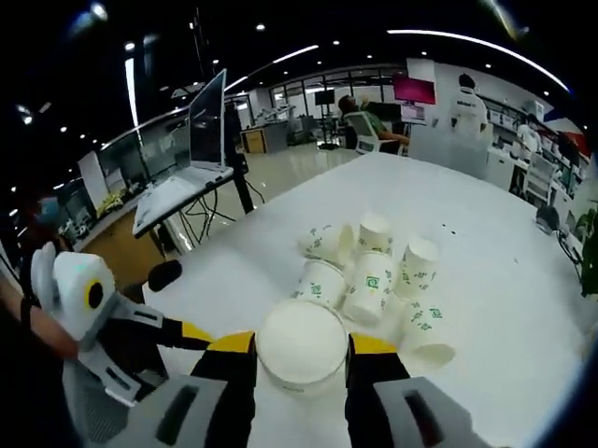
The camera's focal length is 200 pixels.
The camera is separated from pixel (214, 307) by 306 millimeters.
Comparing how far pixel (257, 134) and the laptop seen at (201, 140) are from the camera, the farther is pixel (257, 134).
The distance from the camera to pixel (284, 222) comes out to 490 millimeters.
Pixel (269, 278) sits 347 millimeters from the camera.
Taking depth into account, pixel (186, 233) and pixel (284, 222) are 1846 millimeters apart.
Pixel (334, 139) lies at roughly 4297 millimeters from the camera.
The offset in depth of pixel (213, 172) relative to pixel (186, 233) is -1464 millimeters.
